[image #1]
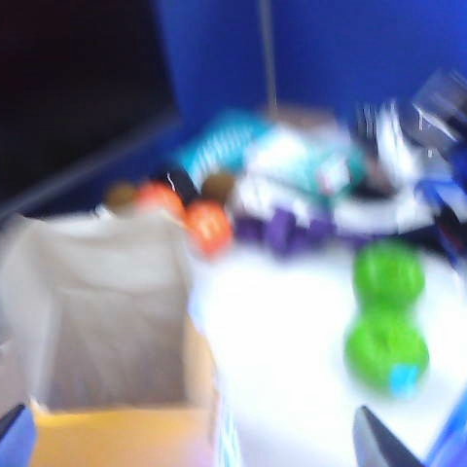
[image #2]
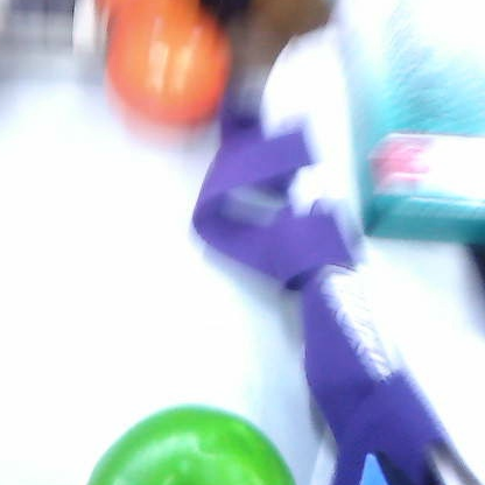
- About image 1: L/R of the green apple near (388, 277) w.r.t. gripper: right
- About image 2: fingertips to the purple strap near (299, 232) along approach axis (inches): 6
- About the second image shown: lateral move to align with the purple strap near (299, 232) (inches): right by 2
